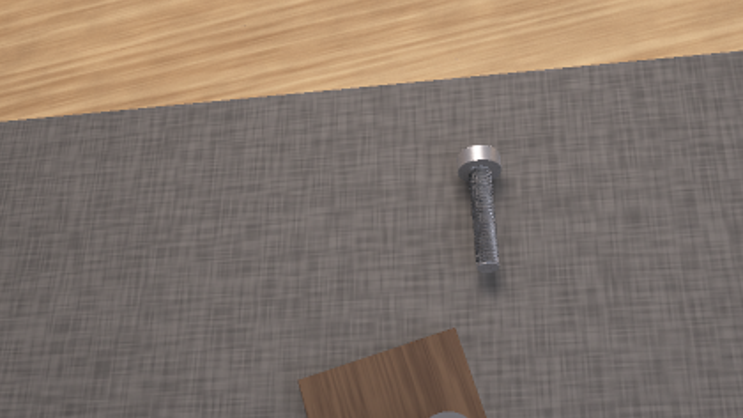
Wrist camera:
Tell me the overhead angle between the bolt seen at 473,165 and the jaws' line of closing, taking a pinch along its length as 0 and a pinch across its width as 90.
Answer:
89 deg
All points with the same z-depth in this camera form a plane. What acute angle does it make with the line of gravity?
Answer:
58 deg
